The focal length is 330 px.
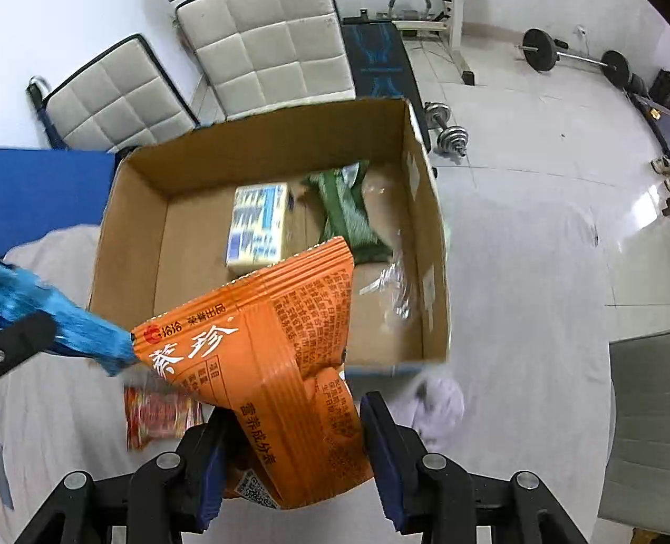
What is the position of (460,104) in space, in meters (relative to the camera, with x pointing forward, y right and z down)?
(1.309, 0.602, -0.804)

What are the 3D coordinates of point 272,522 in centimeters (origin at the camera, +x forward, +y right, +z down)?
(26.2, -6.0, 26.1)

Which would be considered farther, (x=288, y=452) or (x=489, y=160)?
(x=489, y=160)

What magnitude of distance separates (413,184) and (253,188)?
0.546 feet

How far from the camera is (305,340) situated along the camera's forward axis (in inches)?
3.74

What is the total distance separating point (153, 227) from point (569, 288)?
515mm

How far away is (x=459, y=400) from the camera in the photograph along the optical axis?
0.938 ft

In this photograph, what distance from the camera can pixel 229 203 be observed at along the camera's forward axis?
386 mm

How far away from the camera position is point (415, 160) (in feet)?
0.95

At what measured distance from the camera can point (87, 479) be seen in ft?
0.17

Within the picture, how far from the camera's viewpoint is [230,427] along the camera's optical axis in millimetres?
89

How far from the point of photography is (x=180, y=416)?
0.950 ft

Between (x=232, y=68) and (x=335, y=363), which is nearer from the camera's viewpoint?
(x=335, y=363)

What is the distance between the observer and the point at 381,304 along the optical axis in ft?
1.06

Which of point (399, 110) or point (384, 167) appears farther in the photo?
point (384, 167)

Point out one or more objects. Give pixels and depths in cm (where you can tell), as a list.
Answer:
- clear plastic wrapper (395,279)
- pale yellow pack (258,229): 32.2 cm
- orange snack bag (282,358): 8.9 cm
- green packet (345,211): 30.7 cm
- red packet (161,414): 29.4 cm

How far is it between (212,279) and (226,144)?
0.16 meters

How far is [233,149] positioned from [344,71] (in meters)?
0.63
